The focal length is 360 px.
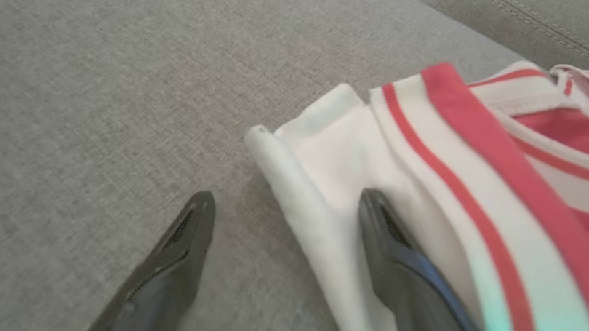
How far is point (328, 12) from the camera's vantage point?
0.589 feet

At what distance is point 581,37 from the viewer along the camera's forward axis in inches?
12.09

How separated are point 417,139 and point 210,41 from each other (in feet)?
0.31

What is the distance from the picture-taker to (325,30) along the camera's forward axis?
16.9 cm

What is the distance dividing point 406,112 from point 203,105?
70mm

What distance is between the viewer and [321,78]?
148 mm

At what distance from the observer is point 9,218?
3.64 inches

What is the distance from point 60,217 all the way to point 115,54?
7.1 centimetres

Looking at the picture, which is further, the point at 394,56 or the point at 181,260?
the point at 394,56

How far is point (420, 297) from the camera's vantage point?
0.07 meters

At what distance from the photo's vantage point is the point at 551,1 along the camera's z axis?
31.7cm

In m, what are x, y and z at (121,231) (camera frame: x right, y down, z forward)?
(-0.048, 0.018, 0.097)

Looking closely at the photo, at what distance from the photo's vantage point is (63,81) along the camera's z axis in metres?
0.12

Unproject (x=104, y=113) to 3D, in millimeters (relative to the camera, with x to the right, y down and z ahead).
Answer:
(-65, -18, 119)

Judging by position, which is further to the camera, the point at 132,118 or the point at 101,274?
the point at 132,118

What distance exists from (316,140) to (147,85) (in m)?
0.07

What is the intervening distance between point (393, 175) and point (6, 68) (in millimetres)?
140

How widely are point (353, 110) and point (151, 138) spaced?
68 millimetres

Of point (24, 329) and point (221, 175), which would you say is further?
point (221, 175)

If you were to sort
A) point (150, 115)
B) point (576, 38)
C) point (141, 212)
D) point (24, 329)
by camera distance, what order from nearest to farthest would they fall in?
point (24, 329)
point (141, 212)
point (150, 115)
point (576, 38)

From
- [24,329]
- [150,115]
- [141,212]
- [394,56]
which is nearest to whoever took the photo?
[24,329]

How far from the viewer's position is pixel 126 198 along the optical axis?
103 millimetres

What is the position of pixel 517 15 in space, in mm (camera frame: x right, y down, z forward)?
(200, -135, 326)
